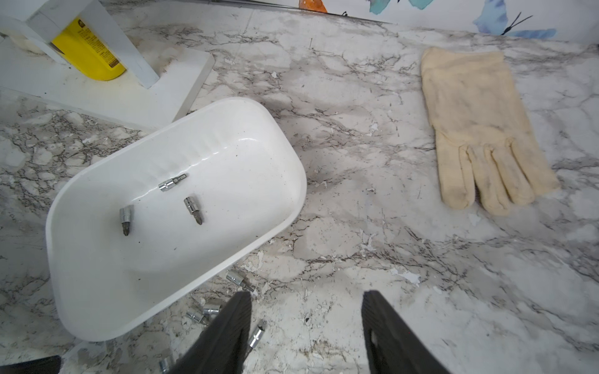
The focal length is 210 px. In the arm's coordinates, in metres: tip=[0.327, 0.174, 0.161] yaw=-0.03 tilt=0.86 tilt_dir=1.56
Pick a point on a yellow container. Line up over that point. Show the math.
Yellow container: pixel (78, 44)
Going straight down, the gripper lands at: (305, 289)
Error right in the image ≈ -0.295 m
Error up in the image ≈ 0.272 m
Image right, in the arm's axes = (cos(yaw), sin(yaw)) = (cos(-0.03), sin(-0.03)) = (1.000, -0.030)
Image up, in the arm's axes = (-sin(yaw), cos(yaw)) = (0.030, 1.000)
Move = error right × image right + error up × image up = -0.295 × (1.000, -0.030) + 0.272 × (0.030, 1.000) = (-0.287, 0.281) m
Goal = tip + move = (0.327, 0.174) + (-0.287, 0.281) = (0.040, 0.455) m
Length of the move = √((-0.287)² + 0.281²) = 0.402 m
Lined up before moving (within 0.02 m)? 0.402 ≥ 0.02, so no
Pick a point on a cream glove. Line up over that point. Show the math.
Cream glove: pixel (489, 152)
Going straight down, the gripper lands at: (305, 289)
Error right in the image ≈ 0.241 m
Error up in the image ≈ 0.155 m
Image right, in the arm's axes = (cos(yaw), sin(yaw)) = (cos(-0.03), sin(-0.03)) = (1.000, -0.030)
Image up, in the arm's axes = (-sin(yaw), cos(yaw)) = (0.030, 1.000)
Move = error right × image right + error up × image up = 0.241 × (1.000, -0.030) + 0.155 × (0.030, 1.000) = (0.246, 0.148) m
Goal = tip + move = (0.327, 0.174) + (0.246, 0.148) = (0.573, 0.322) m
Length of the move = √(0.246² + 0.148²) = 0.287 m
Lined up before moving (within 0.02 m)? 0.287 ≥ 0.02, so no
